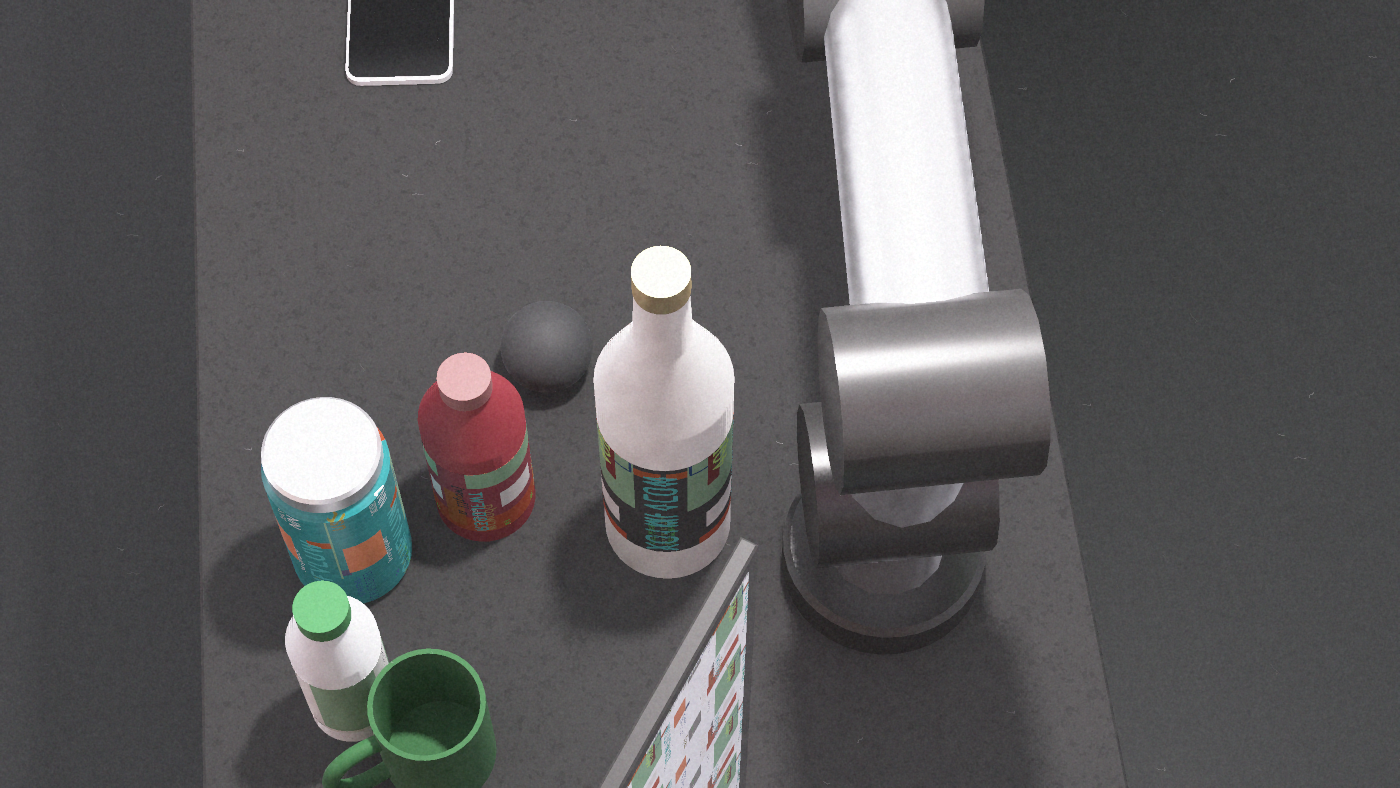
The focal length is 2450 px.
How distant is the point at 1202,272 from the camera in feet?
7.612

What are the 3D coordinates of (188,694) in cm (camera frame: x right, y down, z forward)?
(-44.4, 26.1, 212.6)

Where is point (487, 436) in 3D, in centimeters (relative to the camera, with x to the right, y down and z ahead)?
(-11.9, 2.4, 137.5)

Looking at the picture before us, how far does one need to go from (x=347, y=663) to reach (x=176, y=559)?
90.0cm

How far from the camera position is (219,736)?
142.2cm

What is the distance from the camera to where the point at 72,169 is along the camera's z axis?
2372 millimetres

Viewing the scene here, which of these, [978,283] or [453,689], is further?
[453,689]

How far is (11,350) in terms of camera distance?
7.484 feet

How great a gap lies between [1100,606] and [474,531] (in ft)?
2.817

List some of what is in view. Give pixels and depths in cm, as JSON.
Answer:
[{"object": "bottle", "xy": [477, 450], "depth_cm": 137.7}]

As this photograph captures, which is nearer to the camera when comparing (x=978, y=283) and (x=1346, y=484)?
(x=978, y=283)

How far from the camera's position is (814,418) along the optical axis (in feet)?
4.389

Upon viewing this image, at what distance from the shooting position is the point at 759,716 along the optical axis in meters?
1.428

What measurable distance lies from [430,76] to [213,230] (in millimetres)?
177

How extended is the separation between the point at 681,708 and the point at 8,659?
1.320 m

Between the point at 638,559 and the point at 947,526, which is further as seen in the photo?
the point at 638,559

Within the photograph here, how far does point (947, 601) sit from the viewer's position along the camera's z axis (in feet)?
4.670

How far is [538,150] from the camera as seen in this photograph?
1.607 m
